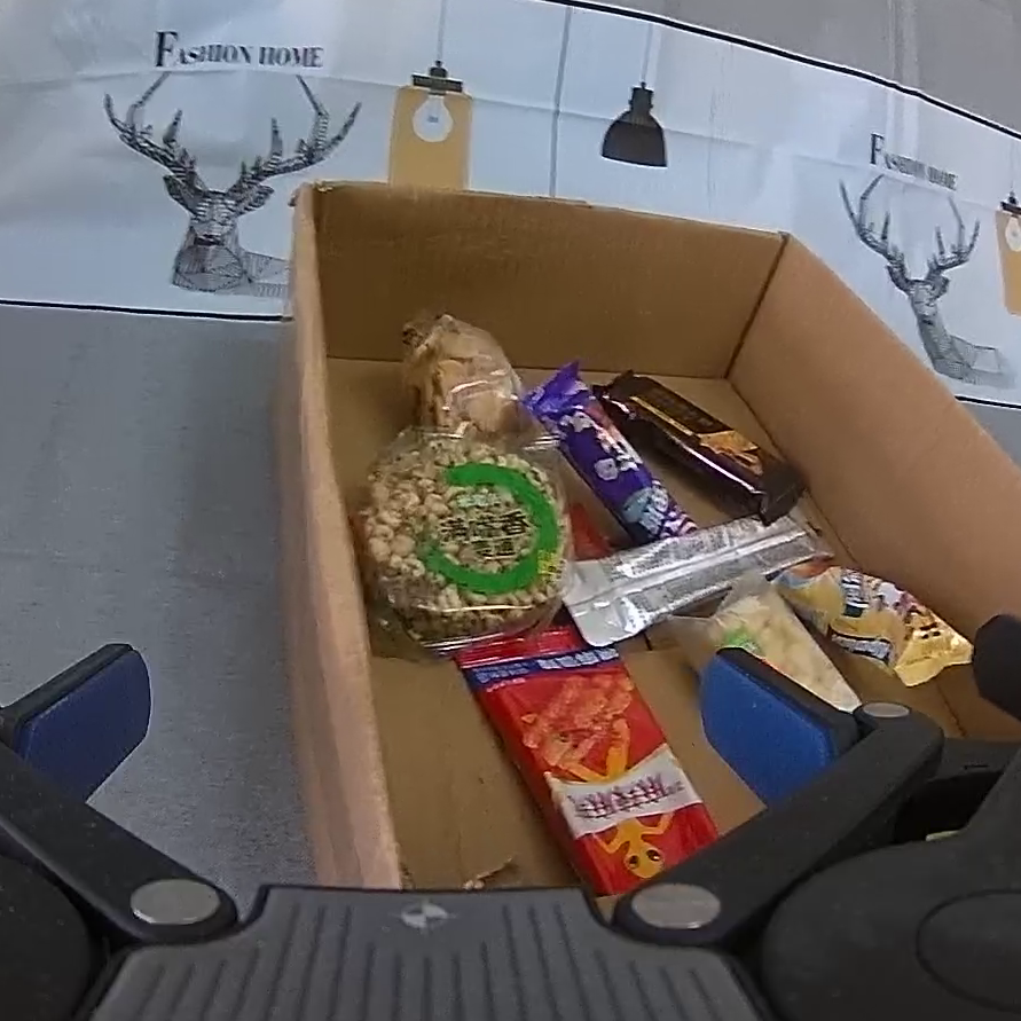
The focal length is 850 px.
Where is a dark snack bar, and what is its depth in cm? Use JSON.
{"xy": [660, 421], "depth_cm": 42.8}
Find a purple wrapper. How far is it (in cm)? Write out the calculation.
Pixel: (565, 405)
Edges: (549, 381), (662, 538)
Span in pixels = √((662 − 549)² + (538 − 381)²) = 193 px
Actual span ≈ 8.6 cm
Depth = focal length × actual span / span in pixels = 850 × 8.6 / 193 = 37.9 cm
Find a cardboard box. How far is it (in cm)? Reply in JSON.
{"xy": [411, 793], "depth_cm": 27.3}
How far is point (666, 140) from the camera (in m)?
0.648
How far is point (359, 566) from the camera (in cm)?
31.7
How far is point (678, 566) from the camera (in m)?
0.353
